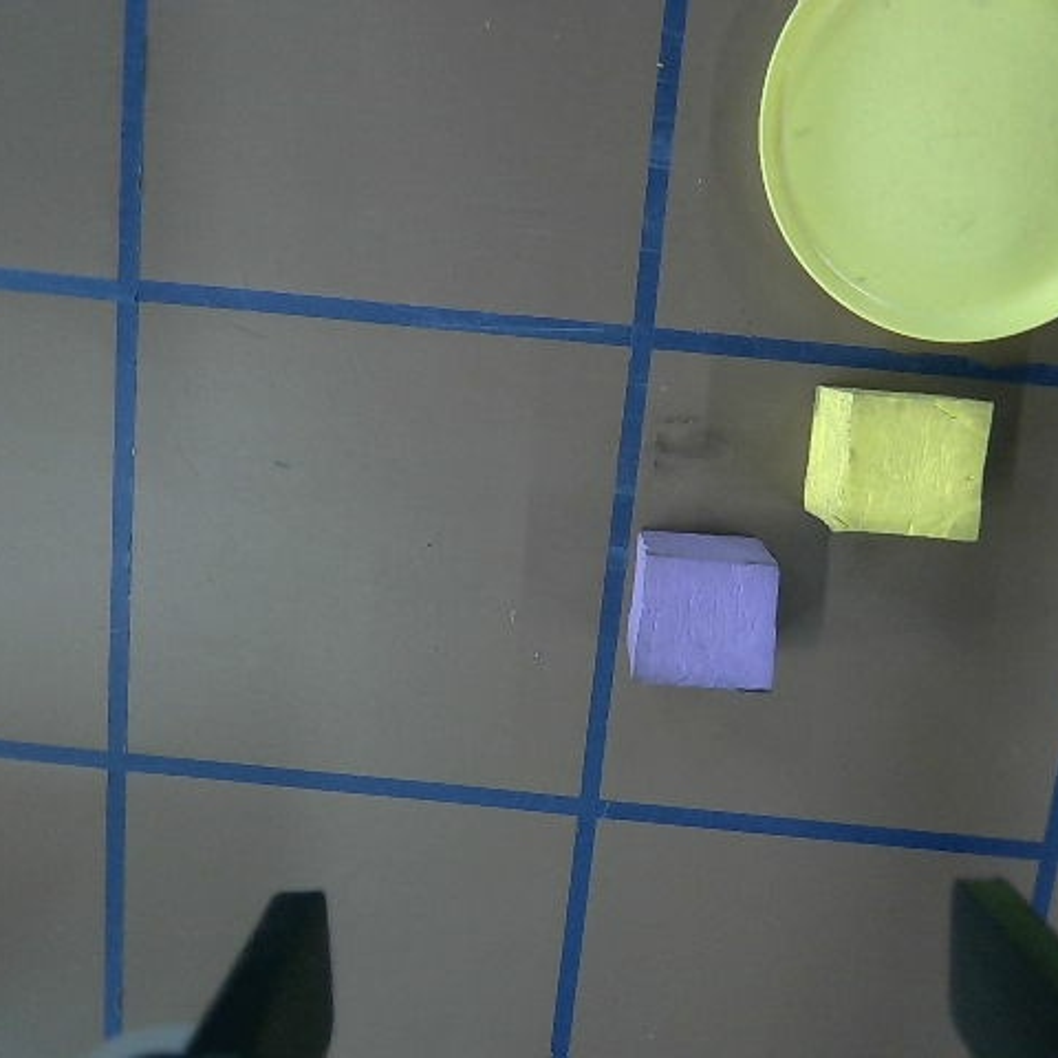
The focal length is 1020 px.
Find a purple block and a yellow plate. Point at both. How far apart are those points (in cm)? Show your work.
Purple block: pixel (706, 589), depth: about 43.8 cm
Yellow plate: pixel (970, 155), depth: about 45.7 cm
Offset across the image: about 22.9 cm
Depth offset = 45.7 - 43.8 = 1.9 cm
Total distance = sqrt(offset across the image^2 + depth offset^2) = sqrt(22.9^2 + 1.9^2) = 23.0 cm
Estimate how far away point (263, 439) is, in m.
0.49
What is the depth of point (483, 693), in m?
0.51
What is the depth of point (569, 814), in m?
0.52
